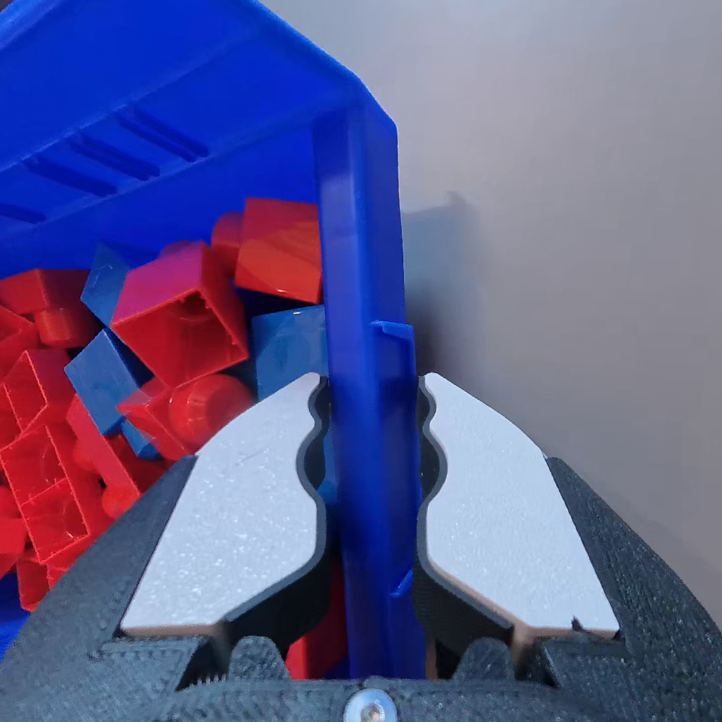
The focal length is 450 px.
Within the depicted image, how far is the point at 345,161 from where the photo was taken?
0.417 feet

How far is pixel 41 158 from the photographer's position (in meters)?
0.154

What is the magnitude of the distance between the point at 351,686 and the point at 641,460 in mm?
122

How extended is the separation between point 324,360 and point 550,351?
0.075 metres

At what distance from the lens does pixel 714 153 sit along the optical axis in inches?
5.05

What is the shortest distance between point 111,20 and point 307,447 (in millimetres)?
99

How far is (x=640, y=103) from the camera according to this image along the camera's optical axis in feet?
0.451

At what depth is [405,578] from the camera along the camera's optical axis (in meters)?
0.127

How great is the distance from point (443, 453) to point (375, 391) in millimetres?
34

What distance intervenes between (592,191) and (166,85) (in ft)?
0.403

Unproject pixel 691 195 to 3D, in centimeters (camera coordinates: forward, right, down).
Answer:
(13.0, 9.4, -4.5)

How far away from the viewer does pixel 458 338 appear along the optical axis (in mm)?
163

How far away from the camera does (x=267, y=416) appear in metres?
0.106

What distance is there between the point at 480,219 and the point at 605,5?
0.066 meters

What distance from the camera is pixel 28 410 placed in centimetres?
23.4

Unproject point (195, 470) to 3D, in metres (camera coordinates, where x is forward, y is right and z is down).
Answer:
(0.089, -0.033, 0.023)

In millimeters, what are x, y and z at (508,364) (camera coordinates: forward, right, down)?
(154, 51, 3)

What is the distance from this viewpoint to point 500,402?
0.510 feet
